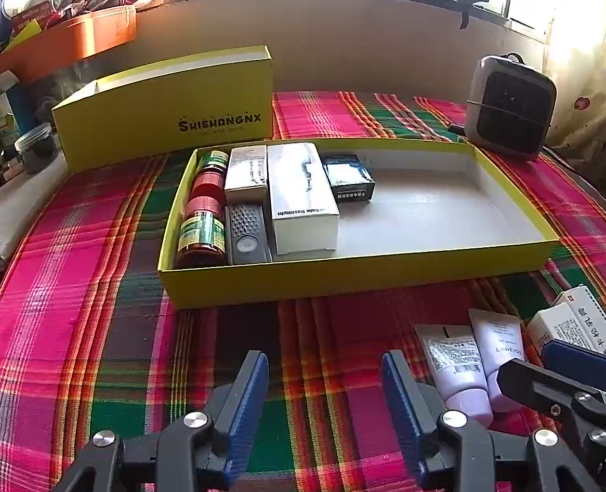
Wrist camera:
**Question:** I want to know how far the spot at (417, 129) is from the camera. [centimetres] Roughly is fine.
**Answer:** 39 centimetres

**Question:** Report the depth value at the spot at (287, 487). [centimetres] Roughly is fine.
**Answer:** 11 centimetres

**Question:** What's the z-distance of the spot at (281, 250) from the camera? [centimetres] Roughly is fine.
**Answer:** 21 centimetres

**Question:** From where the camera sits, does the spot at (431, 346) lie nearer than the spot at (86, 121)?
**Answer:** yes

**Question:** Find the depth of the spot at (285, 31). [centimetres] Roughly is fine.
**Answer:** 52 centimetres

